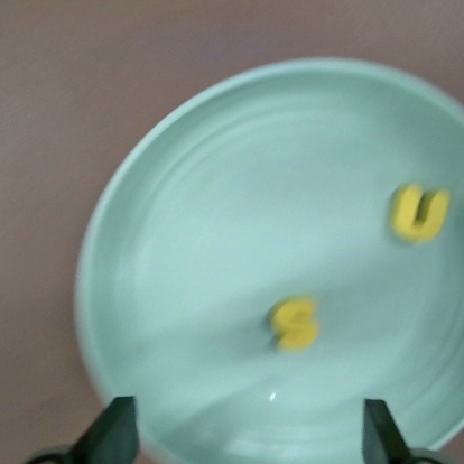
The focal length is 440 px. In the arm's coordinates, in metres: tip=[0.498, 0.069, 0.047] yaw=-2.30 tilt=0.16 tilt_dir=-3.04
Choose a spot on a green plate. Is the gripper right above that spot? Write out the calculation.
Green plate: pixel (250, 203)
Spot straight below the gripper: (246, 356)
Gap right in the picture: about 0.004 m
Gap up in the picture: about 0.075 m
Picture right, in the arm's axes = (cos(yaw), sin(yaw)) = (cos(-2.30), sin(-2.30)) = (-0.666, -0.746)
Picture up, in the arm's axes = (-sin(yaw), cos(yaw)) = (0.746, -0.666)
Move = gap right * picture right + gap up * picture up = 0.004 * (-0.666, -0.746) + 0.075 * (0.746, -0.666) = (0.053, -0.053) m
Goal = tip + move = (0.498, 0.069) + (0.053, -0.053) = (0.551, 0.016) m
Distance to move = sqrt(0.053^2 + (-0.053)^2) = 0.075 m
Lined up (within 0.02 m)? 0.075 >= 0.02, so no
